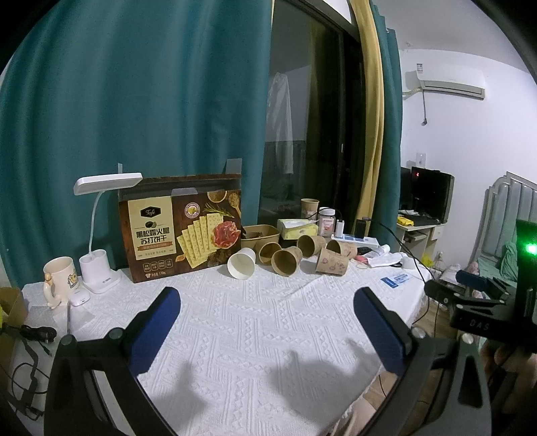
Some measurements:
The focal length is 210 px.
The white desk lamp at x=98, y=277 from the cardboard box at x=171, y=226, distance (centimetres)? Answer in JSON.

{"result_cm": 25.1}

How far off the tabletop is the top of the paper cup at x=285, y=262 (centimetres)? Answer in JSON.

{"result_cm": 6.7}

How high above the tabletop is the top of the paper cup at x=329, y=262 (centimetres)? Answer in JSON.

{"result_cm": 6.6}

